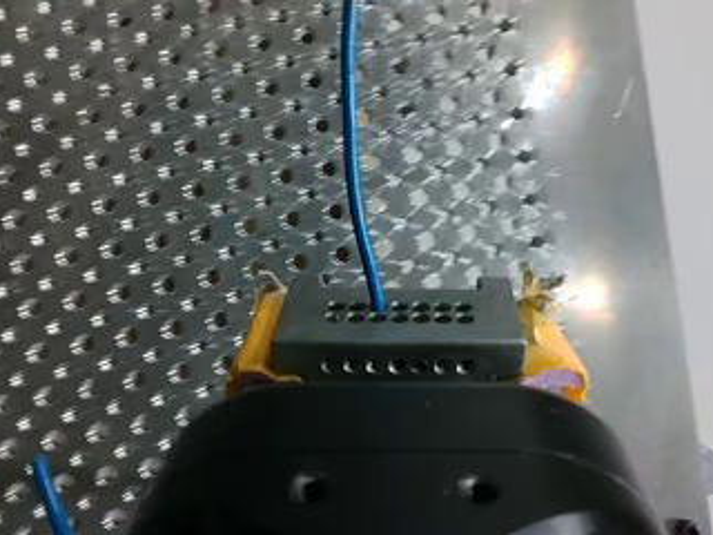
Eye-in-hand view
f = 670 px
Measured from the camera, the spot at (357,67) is 30.8 centimetres away.
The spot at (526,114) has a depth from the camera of 30.7 centimetres.
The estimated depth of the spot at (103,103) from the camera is 30.8 centimetres.
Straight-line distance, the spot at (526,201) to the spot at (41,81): 22.8 centimetres.
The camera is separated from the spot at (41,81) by 31.3 centimetres.
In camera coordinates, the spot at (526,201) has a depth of 30.8 centimetres.
